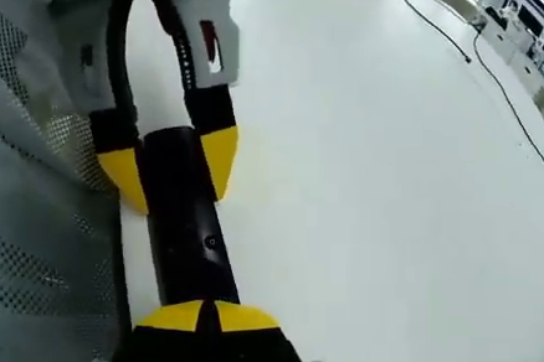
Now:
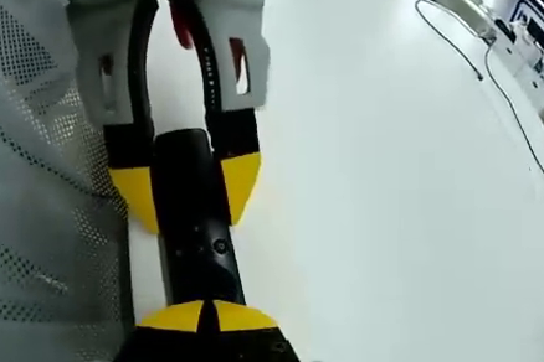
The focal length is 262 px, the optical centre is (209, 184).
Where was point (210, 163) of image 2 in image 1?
[193, 147]
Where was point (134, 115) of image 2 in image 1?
[116, 100]
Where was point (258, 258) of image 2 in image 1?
[246, 240]
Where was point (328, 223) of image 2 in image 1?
[315, 205]
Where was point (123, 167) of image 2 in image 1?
[109, 151]
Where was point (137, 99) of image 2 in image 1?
[117, 85]
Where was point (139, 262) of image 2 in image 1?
[131, 248]
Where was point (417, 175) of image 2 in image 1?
[406, 157]
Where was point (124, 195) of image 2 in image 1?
[113, 179]
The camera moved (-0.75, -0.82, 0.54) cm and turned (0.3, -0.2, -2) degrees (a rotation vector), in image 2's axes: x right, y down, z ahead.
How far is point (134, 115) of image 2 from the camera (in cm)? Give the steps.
Same point in image 1: (116, 100)
Lens distortion: too large to triangulate
Depth ≈ 10.5 cm
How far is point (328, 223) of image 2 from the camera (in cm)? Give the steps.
Same point in image 1: (315, 205)
Lens distortion: too large to triangulate
Depth ≈ 15.6 cm
